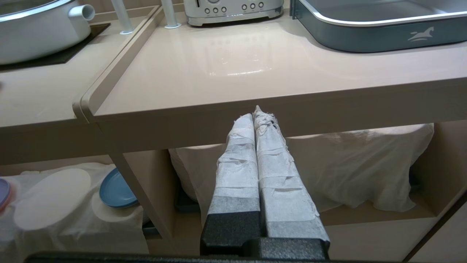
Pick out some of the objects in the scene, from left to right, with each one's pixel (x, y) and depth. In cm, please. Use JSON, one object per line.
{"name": "white cooking pot", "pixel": [30, 29], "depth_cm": 60.9}
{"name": "black mat", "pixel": [62, 57], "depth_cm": 65.5}
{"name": "white cloth", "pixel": [92, 226], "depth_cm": 74.1}
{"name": "blue plate", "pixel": [114, 192], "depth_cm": 79.4}
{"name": "white cloth", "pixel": [351, 168], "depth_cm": 69.3}
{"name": "dark gray baking pan", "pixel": [355, 26], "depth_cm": 45.5}

